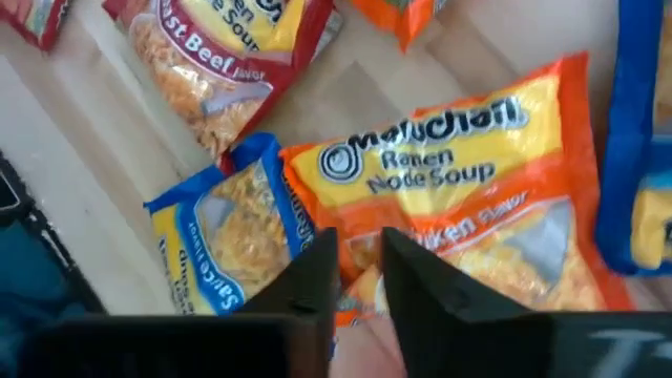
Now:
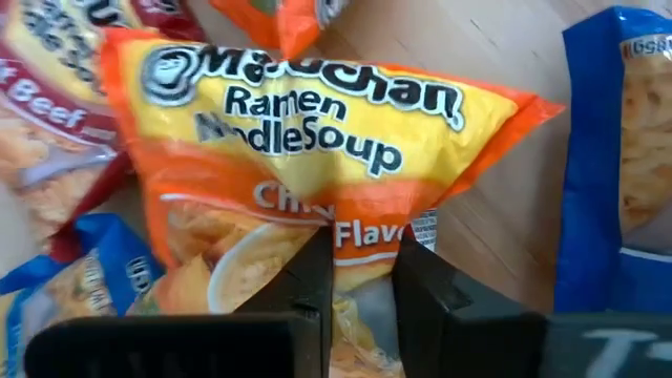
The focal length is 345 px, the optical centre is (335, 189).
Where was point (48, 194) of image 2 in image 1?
[224, 120]
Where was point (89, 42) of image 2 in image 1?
[244, 3]
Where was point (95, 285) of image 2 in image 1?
[263, 186]
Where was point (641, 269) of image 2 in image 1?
[667, 142]
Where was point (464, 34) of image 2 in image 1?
out of view
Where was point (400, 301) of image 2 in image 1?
on the gripper
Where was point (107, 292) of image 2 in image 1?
[271, 191]
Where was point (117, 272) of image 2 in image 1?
[275, 177]
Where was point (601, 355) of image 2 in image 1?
on the gripper
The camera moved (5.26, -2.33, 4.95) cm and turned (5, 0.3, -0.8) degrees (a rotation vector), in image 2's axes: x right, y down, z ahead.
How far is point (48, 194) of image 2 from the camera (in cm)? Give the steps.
Same point in image 1: (224, 120)
Lens distortion: small
Without the rotation = (224, 120) rotated by (-5, -0.3, 0.8) degrees = (224, 149)
Parallax in x = 224 − 48 = 176 px
Pixels from centre = 224 − 335 = -111 px
Depth = (focal length × move right − pixels from centre × move ahead) / parallax = (345 × 5.26 − (-111) × 4.95) / 176 = (1814.7 − (-549.45)) / 176 = 2364.15 / 176 = 13.4 cm
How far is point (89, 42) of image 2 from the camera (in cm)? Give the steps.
Same point in image 1: (244, 3)
Lens distortion: small
Without the rotation = (244, 3) rotated by (-5, -0.3, 0.8) degrees = (248, 39)
Parallax in x = 248 − 89 = 159 px
Pixels from centre = 248 − 335 = -87 px
Depth = (focal length × move right − pixels from centre × move ahead) / parallax = (345 × 5.26 − (-87) × 4.95) / 159 = (1814.7 − (-430.65)) / 159 = 2245.35 / 159 = 14.1 cm
